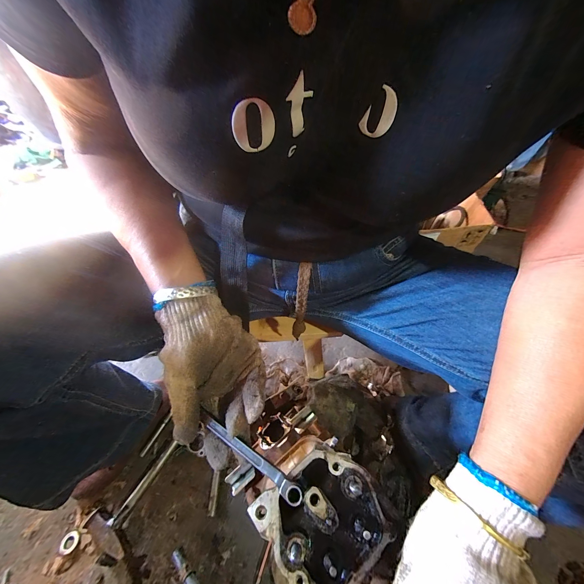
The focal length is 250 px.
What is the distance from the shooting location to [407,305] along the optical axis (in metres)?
0.300

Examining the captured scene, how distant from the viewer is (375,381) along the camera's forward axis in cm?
61.6

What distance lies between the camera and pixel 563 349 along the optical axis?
0.569ft

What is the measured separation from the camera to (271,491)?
0.218 meters

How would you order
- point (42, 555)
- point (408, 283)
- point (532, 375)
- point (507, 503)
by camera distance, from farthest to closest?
point (42, 555)
point (408, 283)
point (532, 375)
point (507, 503)

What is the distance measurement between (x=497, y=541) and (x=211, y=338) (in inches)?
9.94

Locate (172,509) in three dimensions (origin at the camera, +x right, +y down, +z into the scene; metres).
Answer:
(-0.224, 0.409, 0.471)

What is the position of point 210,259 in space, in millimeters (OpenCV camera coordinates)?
(-98, -40, 304)

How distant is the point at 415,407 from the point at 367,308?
0.266 m

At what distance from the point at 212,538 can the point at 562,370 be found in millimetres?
579

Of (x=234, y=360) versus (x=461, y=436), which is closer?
(x=234, y=360)

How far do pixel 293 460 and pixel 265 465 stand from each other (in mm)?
45

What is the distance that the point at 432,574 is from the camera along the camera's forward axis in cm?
14.4

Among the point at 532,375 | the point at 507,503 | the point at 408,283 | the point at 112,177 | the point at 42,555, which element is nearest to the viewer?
the point at 507,503

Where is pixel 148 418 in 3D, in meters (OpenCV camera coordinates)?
(-0.267, 0.235, 0.465)

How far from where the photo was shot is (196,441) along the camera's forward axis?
1.745 ft

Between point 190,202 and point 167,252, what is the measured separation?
0.057 meters

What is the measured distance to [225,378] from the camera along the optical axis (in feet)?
0.919

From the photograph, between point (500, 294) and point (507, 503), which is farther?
point (500, 294)

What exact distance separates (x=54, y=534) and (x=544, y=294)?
2.603 feet

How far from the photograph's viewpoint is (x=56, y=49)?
0.144 meters

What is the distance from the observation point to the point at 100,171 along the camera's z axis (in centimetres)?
24.4
